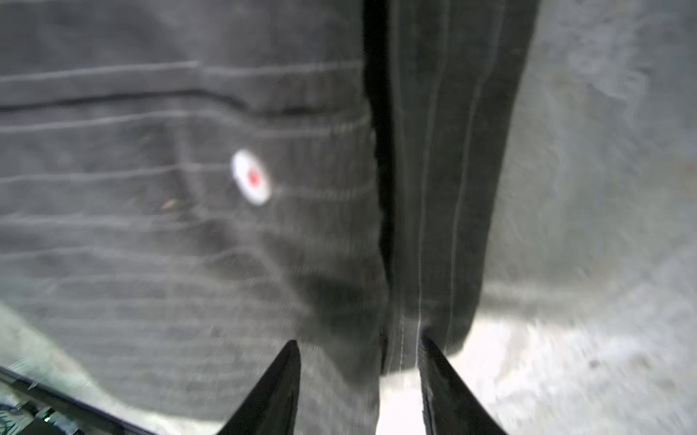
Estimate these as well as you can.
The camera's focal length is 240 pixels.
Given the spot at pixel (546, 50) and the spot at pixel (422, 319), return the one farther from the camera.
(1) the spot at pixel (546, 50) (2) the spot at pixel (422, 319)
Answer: 2
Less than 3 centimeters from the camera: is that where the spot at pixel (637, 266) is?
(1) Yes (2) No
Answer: 2
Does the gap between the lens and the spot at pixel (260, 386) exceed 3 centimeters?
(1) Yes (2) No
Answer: 1
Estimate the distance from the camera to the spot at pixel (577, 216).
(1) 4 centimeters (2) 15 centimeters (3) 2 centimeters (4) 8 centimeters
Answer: 4
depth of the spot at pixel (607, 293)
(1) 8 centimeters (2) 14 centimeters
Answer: 1
